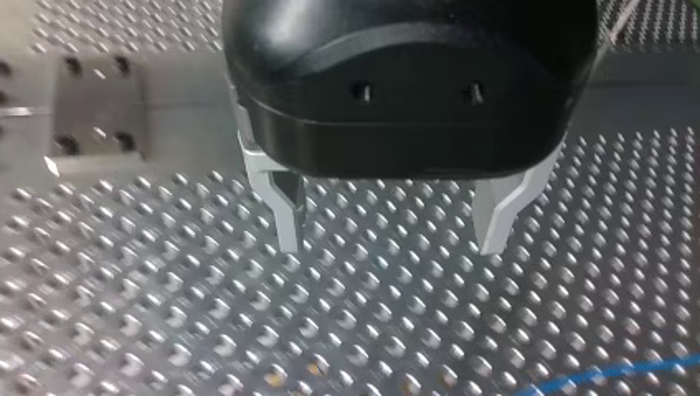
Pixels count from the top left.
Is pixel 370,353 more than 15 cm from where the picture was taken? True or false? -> True.
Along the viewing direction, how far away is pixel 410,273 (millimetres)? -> About 281 mm.
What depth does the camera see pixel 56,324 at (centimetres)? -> About 22.7 cm.
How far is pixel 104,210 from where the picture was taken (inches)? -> About 10.7 in.
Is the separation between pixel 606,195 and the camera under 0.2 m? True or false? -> False.
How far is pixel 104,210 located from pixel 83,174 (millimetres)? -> About 31 mm.
